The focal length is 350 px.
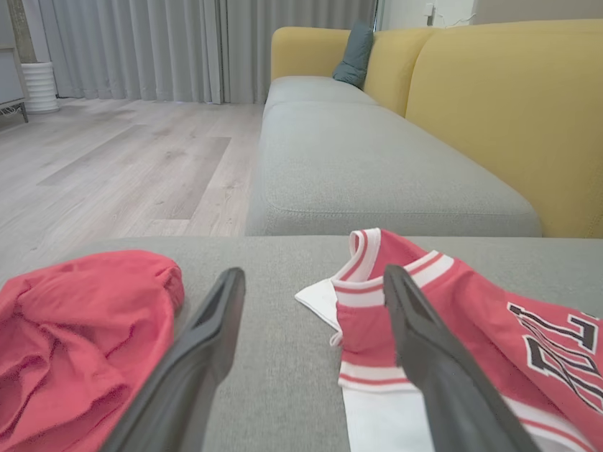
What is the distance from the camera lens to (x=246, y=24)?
3.39 metres

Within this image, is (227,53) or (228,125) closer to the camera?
(228,125)

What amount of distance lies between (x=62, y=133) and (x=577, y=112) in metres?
2.70

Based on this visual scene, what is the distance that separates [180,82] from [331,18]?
5.206 feet

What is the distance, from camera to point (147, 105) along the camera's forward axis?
133.12 inches

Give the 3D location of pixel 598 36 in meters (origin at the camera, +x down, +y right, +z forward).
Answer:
(-0.356, 0.553, 0.633)

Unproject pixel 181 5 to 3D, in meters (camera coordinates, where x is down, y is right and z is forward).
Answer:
(-1.996, -1.083, 3.269)

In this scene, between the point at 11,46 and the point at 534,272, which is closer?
the point at 534,272

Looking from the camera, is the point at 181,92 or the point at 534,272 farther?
the point at 181,92

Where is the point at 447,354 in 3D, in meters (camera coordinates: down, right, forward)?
(0.026, 0.030, 0.070)

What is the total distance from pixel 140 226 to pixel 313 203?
0.85 meters

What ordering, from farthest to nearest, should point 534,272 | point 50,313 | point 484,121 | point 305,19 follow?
point 305,19
point 484,121
point 534,272
point 50,313

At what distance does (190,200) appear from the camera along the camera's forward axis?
4.741 feet

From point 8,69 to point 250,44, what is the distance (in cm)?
195.2

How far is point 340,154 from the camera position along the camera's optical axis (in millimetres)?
804

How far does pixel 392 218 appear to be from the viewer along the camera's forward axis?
2.032 ft

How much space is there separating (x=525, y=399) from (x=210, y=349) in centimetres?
21.4

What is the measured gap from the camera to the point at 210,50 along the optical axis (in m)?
3.40

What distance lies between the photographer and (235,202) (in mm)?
1435

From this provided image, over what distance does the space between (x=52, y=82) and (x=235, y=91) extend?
1545 mm

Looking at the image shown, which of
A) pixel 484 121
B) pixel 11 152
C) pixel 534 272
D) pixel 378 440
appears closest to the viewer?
pixel 378 440

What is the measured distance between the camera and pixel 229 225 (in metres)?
1.25

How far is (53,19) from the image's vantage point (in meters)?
3.25
